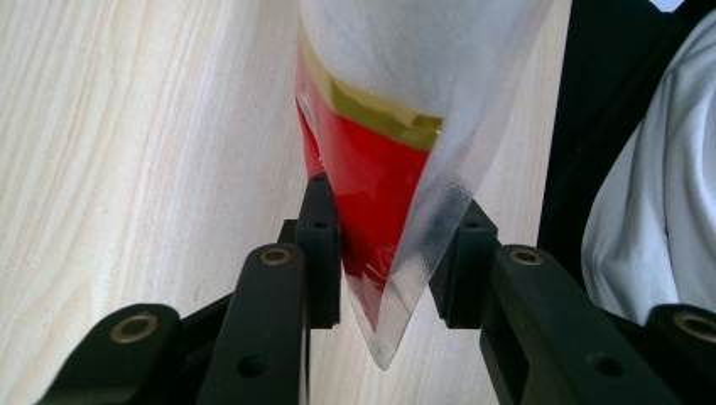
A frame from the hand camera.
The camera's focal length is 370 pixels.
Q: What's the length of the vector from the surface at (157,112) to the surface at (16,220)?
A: 9.3 cm
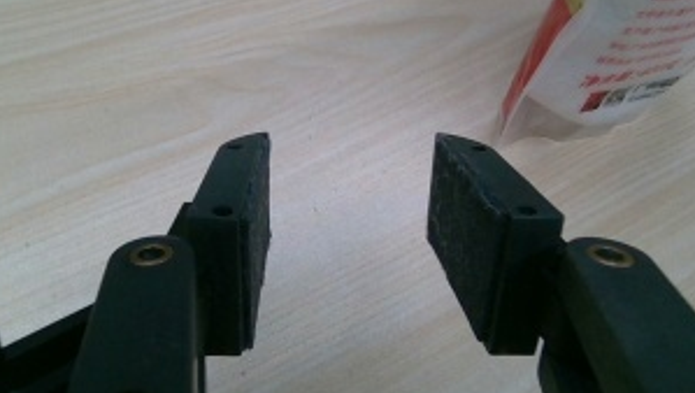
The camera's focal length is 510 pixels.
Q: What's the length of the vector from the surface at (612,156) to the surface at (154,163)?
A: 16.5 cm
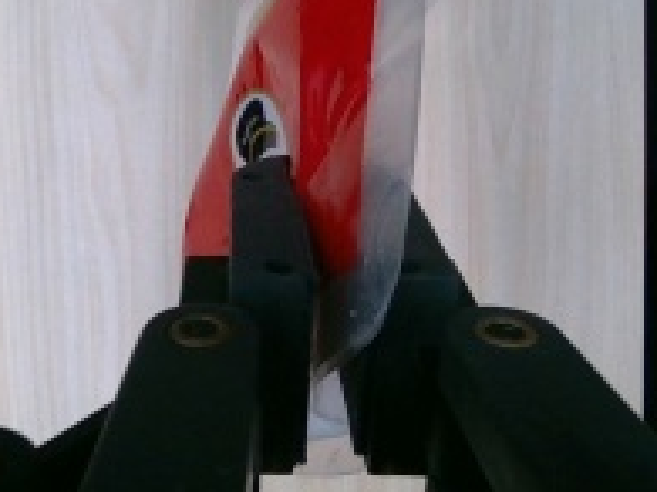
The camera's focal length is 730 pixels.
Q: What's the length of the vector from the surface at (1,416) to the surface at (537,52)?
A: 33.1 cm
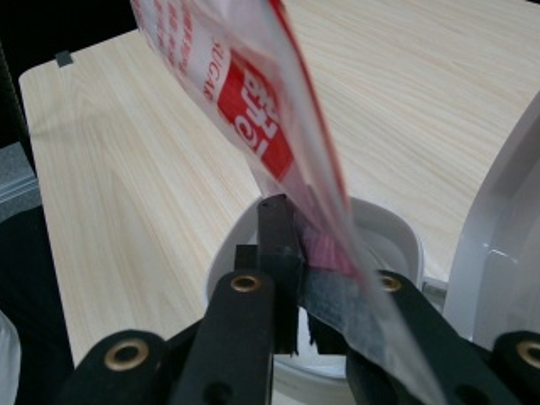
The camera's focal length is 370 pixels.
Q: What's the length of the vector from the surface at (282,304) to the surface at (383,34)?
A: 45.1 cm
